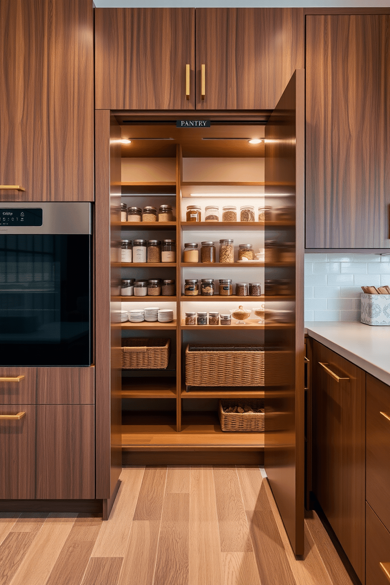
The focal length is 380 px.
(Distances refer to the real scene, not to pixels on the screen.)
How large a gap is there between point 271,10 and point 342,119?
0.63 m

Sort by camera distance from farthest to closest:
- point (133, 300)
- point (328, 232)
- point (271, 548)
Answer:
1. point (133, 300)
2. point (328, 232)
3. point (271, 548)

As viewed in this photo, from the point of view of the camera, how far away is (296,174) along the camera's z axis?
5.14ft

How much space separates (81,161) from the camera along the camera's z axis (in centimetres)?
183

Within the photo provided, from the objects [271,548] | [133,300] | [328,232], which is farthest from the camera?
[133,300]

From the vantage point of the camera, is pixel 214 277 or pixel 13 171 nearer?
pixel 13 171

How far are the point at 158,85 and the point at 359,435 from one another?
1776mm

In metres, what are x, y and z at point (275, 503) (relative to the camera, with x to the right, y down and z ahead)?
(0.42, 1.11, 2.00)

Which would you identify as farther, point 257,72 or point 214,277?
point 214,277

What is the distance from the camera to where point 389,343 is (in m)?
1.62

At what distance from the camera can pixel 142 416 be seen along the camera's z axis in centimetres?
284

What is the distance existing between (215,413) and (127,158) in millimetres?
2072

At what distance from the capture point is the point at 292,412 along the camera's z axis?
1.65 m

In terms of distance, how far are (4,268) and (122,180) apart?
129 centimetres

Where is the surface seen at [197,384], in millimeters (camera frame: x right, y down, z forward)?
(18, 635, 2615)

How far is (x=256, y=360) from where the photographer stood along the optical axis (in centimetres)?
264

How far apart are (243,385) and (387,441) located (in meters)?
1.50

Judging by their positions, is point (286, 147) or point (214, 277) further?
point (214, 277)

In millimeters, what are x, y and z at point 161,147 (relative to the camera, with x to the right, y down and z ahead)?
(-223, -974, 2547)

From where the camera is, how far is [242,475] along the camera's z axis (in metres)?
2.31

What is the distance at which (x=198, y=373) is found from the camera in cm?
262

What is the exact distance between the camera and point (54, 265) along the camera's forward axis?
184 cm

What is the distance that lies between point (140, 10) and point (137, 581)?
251 centimetres
